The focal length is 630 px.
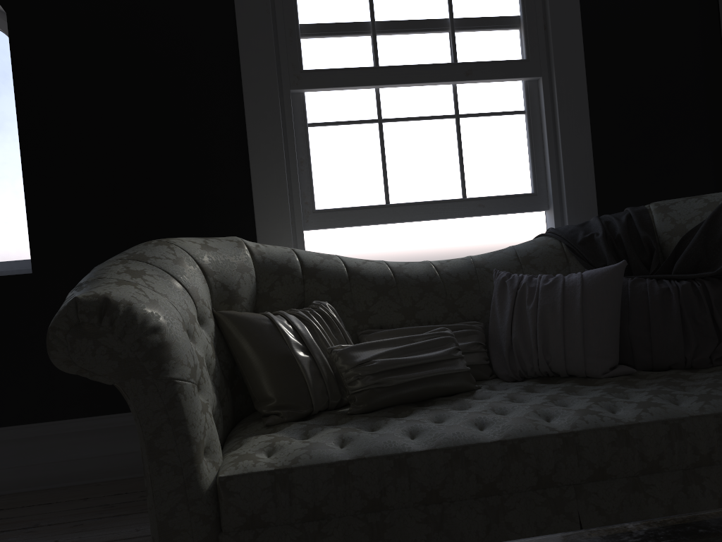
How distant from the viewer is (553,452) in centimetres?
178

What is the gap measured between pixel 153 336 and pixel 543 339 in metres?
1.47

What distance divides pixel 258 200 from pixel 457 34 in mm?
1399

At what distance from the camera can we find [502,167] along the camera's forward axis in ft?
11.3

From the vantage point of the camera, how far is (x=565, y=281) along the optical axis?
250 cm

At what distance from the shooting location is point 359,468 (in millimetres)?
1721

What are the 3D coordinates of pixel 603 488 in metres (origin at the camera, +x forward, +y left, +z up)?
(1.80, -0.70, -0.59)

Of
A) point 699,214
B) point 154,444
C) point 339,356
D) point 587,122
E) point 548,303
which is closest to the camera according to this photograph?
point 154,444

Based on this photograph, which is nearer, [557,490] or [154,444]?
[154,444]

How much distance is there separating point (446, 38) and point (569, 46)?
67cm

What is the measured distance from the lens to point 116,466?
125 inches

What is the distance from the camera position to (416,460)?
1.74 meters

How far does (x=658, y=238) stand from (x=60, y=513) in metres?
2.88

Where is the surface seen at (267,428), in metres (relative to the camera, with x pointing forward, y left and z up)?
(2.07, 0.31, -0.48)

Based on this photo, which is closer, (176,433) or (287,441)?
(176,433)

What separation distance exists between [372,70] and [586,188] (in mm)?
1315

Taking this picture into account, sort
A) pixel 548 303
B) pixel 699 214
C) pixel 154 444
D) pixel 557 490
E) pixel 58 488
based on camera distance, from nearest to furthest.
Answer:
pixel 154 444
pixel 557 490
pixel 548 303
pixel 699 214
pixel 58 488

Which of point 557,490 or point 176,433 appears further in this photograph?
point 557,490

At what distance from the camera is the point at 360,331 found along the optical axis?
2601 millimetres

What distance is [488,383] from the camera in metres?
2.44

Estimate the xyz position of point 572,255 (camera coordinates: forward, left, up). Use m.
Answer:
(2.81, -0.95, 0.13)

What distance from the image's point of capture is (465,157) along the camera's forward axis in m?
3.42

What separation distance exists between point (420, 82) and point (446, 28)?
1.12ft
